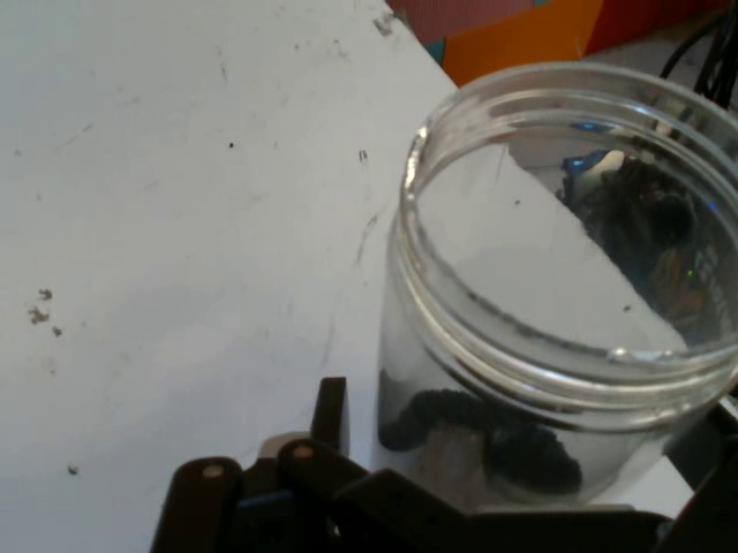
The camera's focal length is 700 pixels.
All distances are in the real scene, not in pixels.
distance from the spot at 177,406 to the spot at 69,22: 25.7 cm.
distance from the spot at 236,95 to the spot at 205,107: 1.9 cm.
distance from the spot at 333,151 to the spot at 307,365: 12.3 cm.
